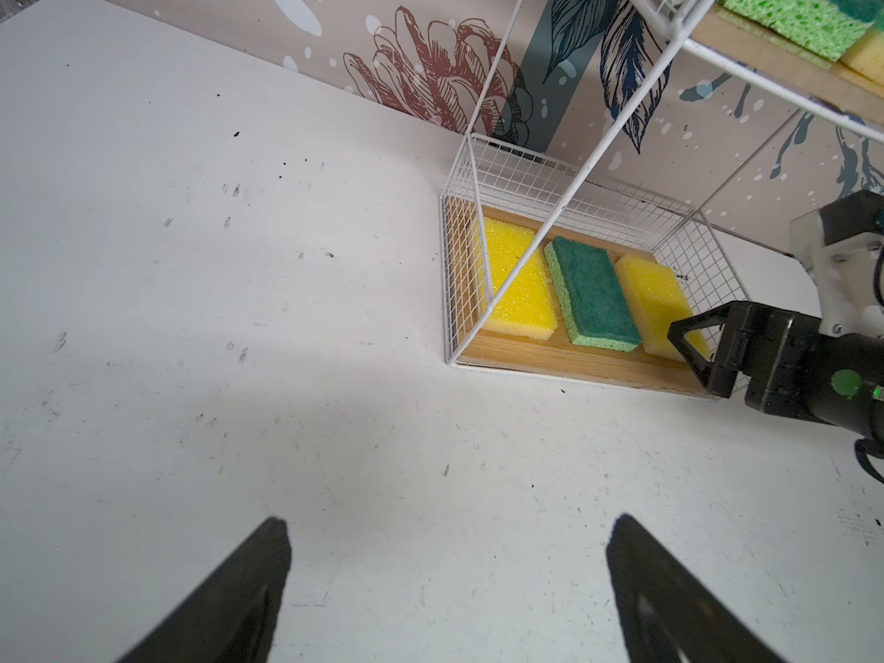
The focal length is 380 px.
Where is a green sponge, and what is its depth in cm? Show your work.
Pixel: (582, 273)
Opposite edges: (567, 239), (609, 348)
Size in the image = √((609 − 567)² + (348 − 239)²) = 117 px
True size ≈ 12.0 cm
Distance = focal length × true size / size in the image = 380 × 12.0 / 117 = 39.0 cm
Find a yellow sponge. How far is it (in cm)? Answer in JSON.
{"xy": [651, 287], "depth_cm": 42.6}
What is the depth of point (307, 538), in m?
0.22
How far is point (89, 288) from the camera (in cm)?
25.3
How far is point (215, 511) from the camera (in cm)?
21.2
